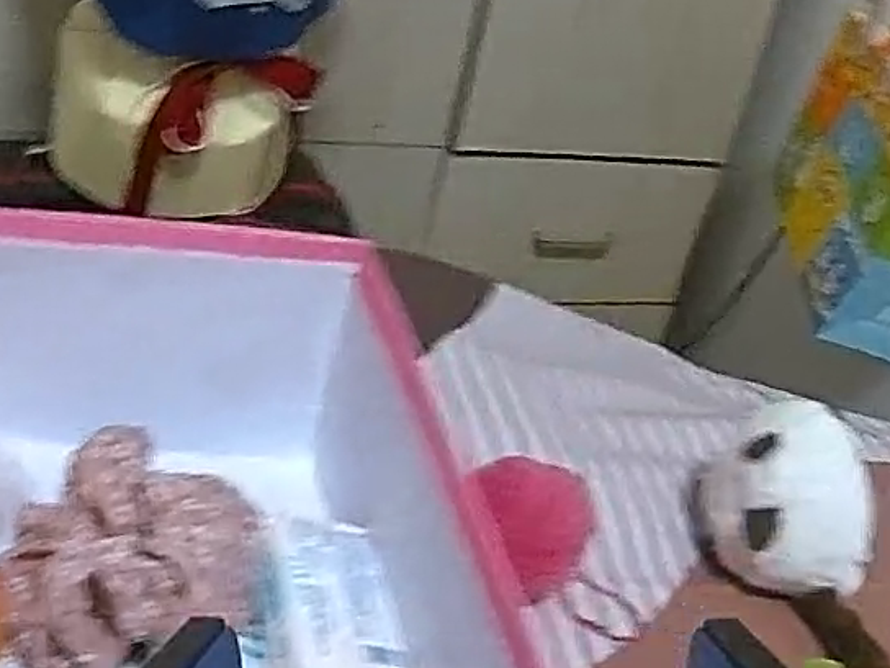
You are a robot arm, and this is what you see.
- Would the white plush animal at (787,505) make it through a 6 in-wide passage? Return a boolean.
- true
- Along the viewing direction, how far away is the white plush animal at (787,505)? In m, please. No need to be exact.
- Estimated at 0.49 m.
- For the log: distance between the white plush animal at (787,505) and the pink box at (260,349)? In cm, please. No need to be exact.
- Straight line: 23 cm.
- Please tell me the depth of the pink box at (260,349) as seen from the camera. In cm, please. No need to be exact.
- That's 49 cm.
